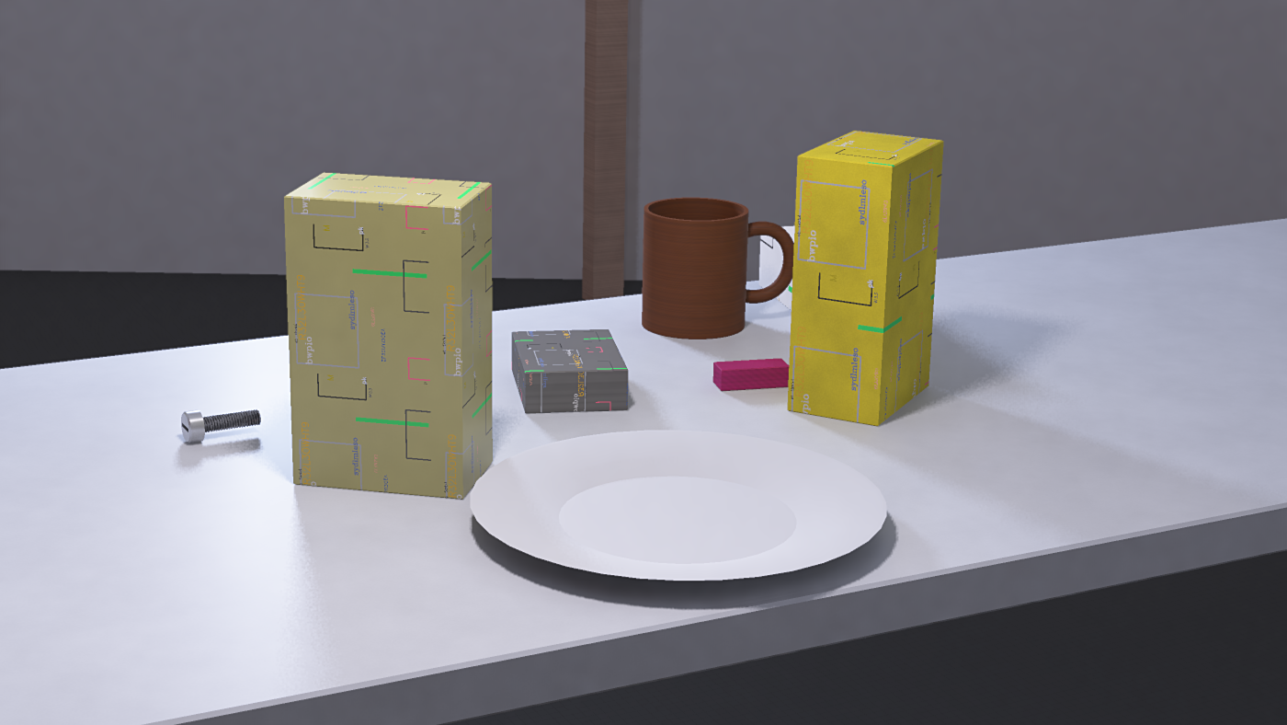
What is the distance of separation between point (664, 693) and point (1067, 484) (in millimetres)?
1400

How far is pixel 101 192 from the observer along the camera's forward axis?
4.33 meters

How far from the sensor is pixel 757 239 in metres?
4.37

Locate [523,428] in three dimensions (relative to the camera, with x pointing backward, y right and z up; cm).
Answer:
(-129.9, -7.3, -4.0)

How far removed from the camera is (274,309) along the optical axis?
13.565 ft

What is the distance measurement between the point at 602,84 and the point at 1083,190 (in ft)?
3.39

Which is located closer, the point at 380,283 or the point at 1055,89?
the point at 380,283

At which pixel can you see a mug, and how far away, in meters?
(702, 267), 1.471 meters

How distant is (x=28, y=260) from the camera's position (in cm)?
437.4

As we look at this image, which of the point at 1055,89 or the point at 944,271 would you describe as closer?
the point at 944,271

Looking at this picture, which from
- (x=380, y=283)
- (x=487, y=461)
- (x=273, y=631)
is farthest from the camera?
(x=487, y=461)

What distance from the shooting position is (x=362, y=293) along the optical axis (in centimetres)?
115.6

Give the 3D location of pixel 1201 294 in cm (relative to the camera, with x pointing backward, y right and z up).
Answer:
(-162.5, 42.8, 5.2)

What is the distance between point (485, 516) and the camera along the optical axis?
111.7 cm

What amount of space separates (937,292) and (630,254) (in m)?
2.78

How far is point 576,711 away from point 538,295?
184.0 cm

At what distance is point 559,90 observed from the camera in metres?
4.28

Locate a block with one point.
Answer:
[751,374]

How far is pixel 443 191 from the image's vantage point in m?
1.17
